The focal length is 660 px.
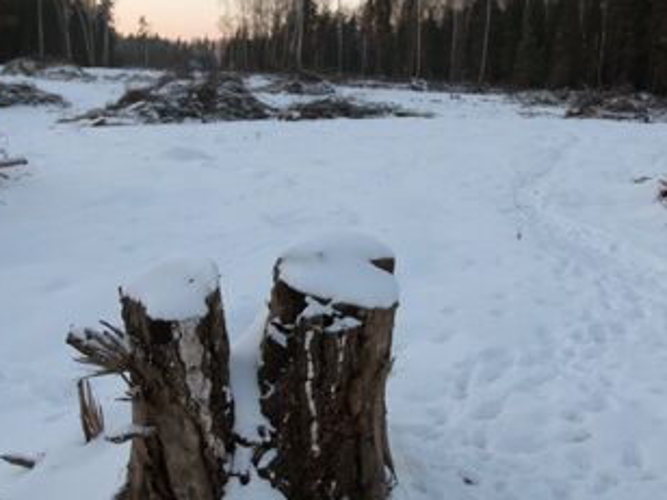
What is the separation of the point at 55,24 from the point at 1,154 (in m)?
51.5

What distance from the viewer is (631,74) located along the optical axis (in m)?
47.7

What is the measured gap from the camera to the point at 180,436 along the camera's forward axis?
7.54ft

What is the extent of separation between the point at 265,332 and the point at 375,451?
637mm

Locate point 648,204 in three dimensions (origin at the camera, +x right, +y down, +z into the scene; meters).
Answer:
(4.74, -0.69, 9.83)

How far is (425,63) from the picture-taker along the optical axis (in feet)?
198

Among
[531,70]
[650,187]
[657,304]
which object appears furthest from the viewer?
[531,70]

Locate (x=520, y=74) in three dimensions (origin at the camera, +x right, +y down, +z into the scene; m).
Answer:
(14.64, -13.71, 50.57)

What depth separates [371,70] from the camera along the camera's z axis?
62.5 m

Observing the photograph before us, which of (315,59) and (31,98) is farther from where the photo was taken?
(315,59)

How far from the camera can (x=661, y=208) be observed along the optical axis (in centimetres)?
936

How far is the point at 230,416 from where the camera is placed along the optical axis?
242cm

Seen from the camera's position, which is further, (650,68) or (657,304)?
(650,68)

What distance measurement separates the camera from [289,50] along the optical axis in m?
56.3

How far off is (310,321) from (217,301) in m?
0.34

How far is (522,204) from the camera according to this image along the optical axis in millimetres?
9963

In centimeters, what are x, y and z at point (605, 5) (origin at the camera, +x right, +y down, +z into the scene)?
(2023, -1821, 4798)

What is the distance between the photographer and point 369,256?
2560mm

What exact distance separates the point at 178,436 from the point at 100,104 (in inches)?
861

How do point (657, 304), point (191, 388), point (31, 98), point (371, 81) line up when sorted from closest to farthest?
point (191, 388) → point (657, 304) → point (31, 98) → point (371, 81)

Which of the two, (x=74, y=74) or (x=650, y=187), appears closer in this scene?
(x=650, y=187)

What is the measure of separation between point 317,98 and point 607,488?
24486 mm

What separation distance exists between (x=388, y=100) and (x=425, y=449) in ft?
90.7
